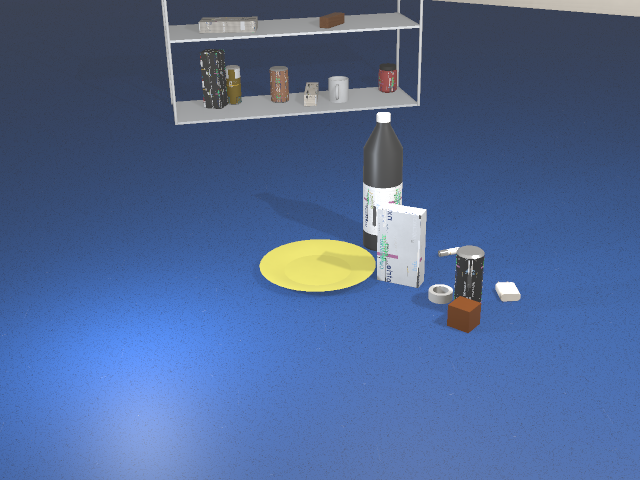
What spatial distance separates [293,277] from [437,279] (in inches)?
12.09

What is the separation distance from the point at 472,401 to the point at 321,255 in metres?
0.605

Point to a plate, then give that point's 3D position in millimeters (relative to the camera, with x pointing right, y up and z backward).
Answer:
(317, 265), at (-6, -56, -1833)

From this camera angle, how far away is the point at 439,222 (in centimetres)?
204.1

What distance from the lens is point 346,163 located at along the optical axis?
8.003ft

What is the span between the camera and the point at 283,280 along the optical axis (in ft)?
5.765

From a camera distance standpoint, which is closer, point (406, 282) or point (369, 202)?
point (406, 282)

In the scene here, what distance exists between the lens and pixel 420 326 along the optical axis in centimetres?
159.8

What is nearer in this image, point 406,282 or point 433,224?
point 406,282

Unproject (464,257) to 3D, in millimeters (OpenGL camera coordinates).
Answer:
(273, -33, -1571)

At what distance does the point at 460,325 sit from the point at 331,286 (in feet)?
0.960

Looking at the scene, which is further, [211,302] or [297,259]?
[297,259]

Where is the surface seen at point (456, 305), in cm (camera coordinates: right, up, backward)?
(25.8, -12.4, -157.5)

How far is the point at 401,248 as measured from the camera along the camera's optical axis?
1.717 metres

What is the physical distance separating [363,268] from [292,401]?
1.576 feet

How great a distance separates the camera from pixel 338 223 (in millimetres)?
2047

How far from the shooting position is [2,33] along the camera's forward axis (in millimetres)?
4349

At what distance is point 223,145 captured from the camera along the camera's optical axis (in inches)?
102.81

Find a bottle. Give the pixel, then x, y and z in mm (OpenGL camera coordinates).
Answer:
(380, 175), at (132, 141, -1822)
